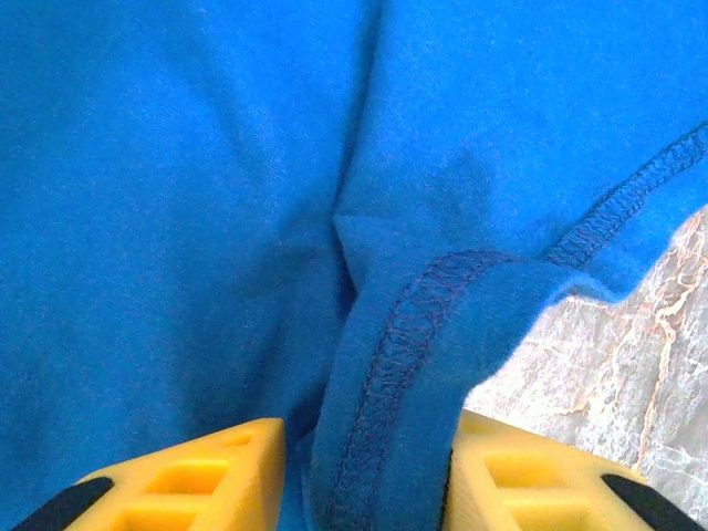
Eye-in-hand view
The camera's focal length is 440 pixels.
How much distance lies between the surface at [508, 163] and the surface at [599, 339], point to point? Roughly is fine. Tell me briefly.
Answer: I'd say 6 cm.
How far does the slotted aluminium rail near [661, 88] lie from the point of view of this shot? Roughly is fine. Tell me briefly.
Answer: I don't see the slotted aluminium rail anywhere in the frame.
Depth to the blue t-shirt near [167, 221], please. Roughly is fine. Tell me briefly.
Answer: 9 cm, roughly.
